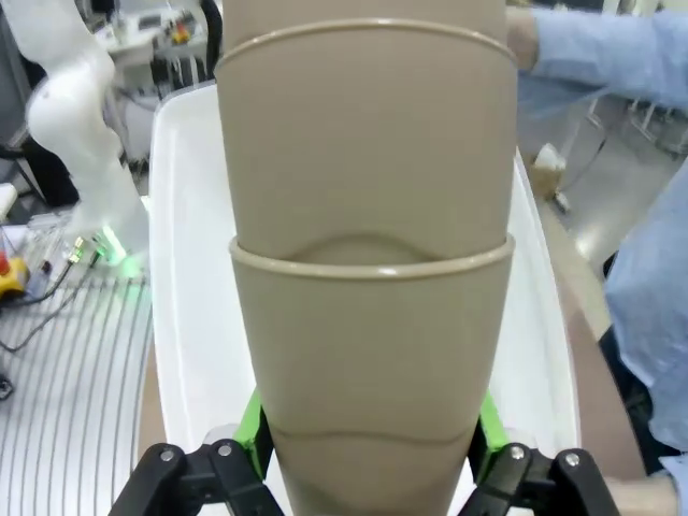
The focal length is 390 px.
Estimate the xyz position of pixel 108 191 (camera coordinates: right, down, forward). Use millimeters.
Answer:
(-428, -148, 592)

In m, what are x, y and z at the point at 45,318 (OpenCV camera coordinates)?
(-0.583, 0.088, 0.583)

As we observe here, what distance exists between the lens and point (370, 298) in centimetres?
7.5

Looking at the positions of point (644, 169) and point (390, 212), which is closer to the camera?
point (390, 212)

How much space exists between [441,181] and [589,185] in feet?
10.446

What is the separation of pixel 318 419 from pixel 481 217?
0.205 feet

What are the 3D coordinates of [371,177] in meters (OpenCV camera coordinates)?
(0.005, -0.017, 0.068)

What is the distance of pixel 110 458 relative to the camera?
44.9 cm

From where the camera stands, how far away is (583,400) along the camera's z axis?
406 millimetres

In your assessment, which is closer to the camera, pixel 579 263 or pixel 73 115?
pixel 73 115

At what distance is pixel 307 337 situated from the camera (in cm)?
8.2

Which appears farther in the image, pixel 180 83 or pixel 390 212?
pixel 180 83

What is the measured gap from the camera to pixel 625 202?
7.969ft

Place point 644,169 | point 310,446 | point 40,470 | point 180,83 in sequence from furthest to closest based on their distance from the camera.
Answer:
point 644,169
point 180,83
point 40,470
point 310,446

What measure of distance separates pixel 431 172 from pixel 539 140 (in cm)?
348.2

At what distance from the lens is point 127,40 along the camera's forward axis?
1.803 meters

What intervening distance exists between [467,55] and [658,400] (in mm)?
576

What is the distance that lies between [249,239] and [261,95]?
32 mm

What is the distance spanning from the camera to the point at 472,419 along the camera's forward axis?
103mm

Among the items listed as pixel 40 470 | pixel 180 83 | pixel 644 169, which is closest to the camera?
pixel 40 470

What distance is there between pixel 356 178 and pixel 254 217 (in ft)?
0.082

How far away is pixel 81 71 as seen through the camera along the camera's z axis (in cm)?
42.8

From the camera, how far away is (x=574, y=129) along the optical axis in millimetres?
2003
